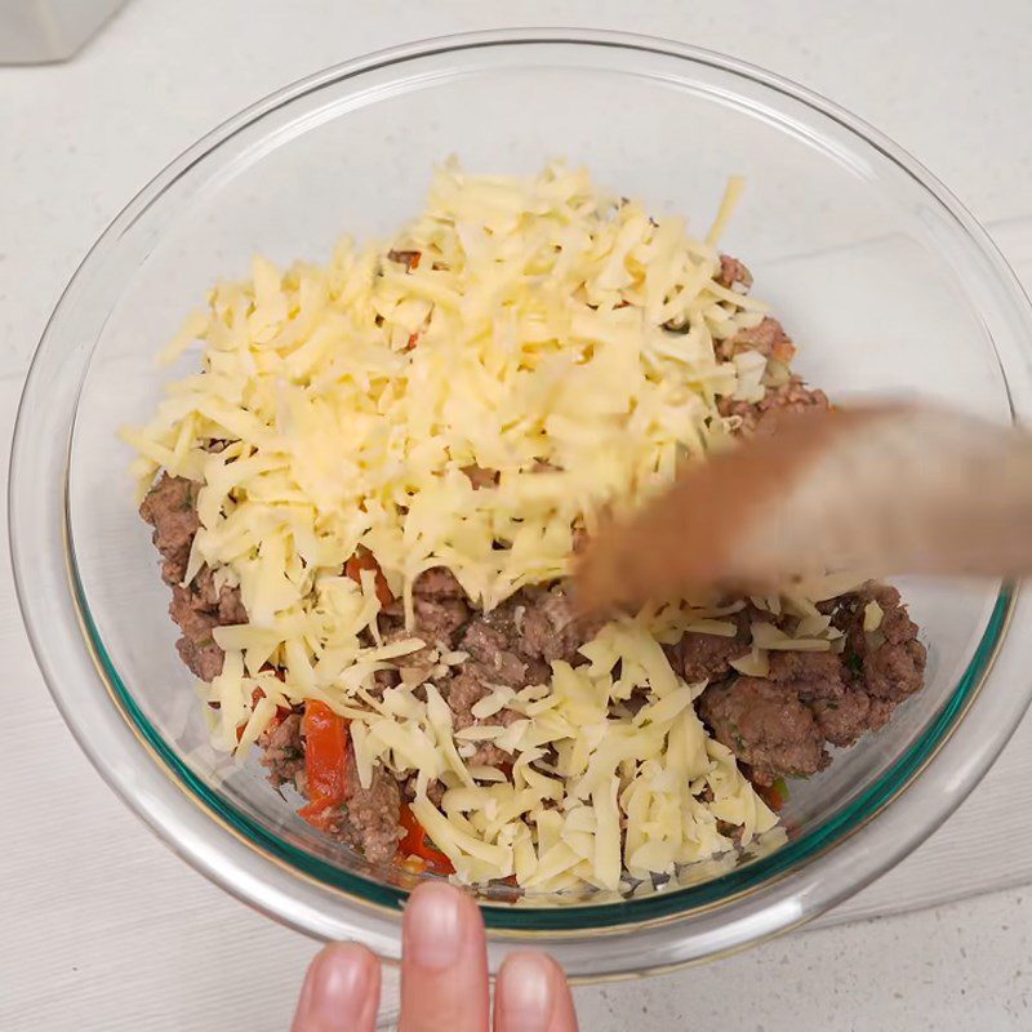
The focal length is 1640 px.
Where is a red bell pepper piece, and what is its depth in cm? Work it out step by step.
Pixel: (324, 761)
Edges: (324, 703), (324, 827)
Apparent size = 827 - 703 = 124 px
Real size ≈ 2.9 cm
Distance from the camera = focal length × real size / apparent size = 1640 × 2.9 / 124 = 38.4 cm
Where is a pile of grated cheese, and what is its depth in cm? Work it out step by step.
Pixel: (382, 474)
Edges: (403, 231), (568, 886)
Apparent size = √((568 - 403)² + (886 - 231)²) = 675 px
Real size ≈ 15.9 cm
Distance from the camera = focal length × real size / apparent size = 1640 × 15.9 / 675 = 38.6 cm
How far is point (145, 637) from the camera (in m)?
0.422
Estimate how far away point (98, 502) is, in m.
0.430
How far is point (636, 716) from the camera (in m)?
0.380
